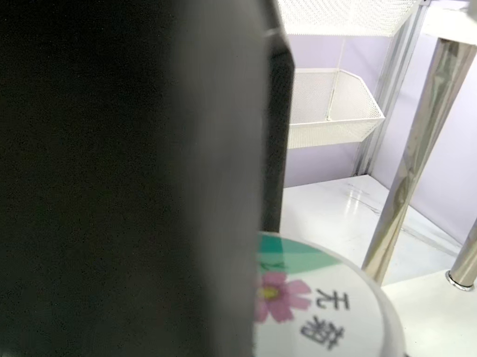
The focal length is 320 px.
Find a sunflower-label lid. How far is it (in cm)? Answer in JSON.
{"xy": [320, 325], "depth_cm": 6.6}
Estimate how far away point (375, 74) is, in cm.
68.6
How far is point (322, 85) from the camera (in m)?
0.606
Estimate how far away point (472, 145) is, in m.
0.562
